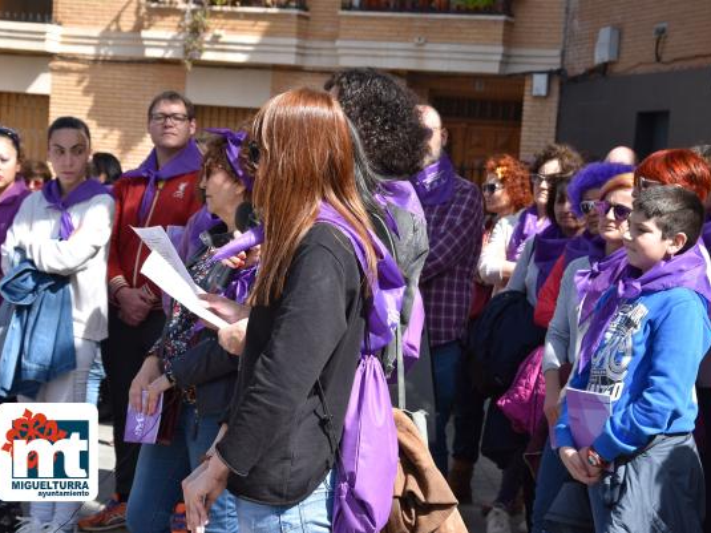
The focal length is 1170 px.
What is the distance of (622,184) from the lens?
4.72m

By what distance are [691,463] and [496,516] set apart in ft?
6.86

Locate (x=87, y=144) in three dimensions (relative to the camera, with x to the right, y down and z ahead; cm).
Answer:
(-139, -63, 603)

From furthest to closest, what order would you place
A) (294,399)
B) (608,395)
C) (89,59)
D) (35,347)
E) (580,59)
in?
(89,59), (580,59), (35,347), (608,395), (294,399)

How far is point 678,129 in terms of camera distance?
1227 centimetres

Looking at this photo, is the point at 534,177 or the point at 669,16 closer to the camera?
the point at 534,177

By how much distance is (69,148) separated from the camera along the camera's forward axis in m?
5.92

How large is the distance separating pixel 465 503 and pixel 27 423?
263cm

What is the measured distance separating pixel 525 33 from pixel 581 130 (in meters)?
2.63

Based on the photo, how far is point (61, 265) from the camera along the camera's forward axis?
5613 millimetres

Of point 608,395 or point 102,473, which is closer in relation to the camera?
point 608,395

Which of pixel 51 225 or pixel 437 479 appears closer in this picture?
pixel 437 479

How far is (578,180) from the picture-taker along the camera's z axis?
521 centimetres

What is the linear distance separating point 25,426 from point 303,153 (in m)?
3.00

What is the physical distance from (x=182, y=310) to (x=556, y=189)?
98.9 inches

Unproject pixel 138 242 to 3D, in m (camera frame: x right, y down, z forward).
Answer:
(-1.13, -0.12, 6.09)

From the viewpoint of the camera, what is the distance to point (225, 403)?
391 cm

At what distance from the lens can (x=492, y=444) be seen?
5.82 meters

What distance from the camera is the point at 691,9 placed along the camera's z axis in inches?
485

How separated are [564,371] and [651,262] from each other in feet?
2.79

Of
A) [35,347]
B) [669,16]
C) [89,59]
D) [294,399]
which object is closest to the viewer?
[294,399]

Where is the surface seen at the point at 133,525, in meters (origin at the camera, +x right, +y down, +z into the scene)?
(-0.83, 0.97, 4.35)

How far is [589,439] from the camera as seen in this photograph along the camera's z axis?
4048 mm
